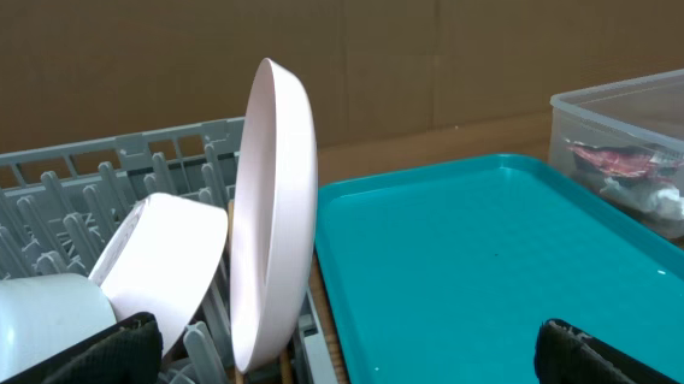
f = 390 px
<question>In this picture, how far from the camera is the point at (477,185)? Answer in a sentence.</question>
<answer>That's 18.8 inches.</answer>
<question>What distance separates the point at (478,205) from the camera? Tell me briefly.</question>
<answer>Maybe 17.3 inches.</answer>
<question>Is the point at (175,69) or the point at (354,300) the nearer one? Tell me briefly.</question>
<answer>Should be the point at (354,300).</answer>
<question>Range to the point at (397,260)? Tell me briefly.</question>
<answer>Depth: 14.5 inches.</answer>
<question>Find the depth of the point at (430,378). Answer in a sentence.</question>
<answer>Its depth is about 10.2 inches.</answer>
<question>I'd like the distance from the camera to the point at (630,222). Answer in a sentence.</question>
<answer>It's about 14.4 inches away.</answer>
